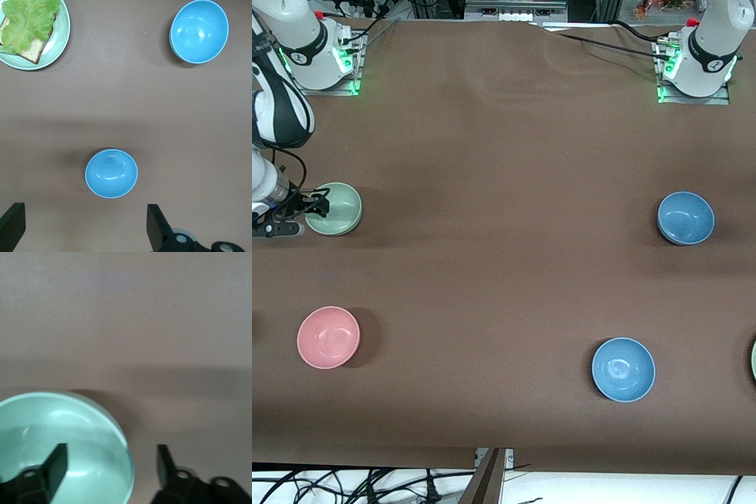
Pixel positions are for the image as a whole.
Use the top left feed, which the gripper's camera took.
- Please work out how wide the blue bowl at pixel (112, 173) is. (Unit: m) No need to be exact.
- 0.13 m.
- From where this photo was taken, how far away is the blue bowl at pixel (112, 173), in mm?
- 567 mm.
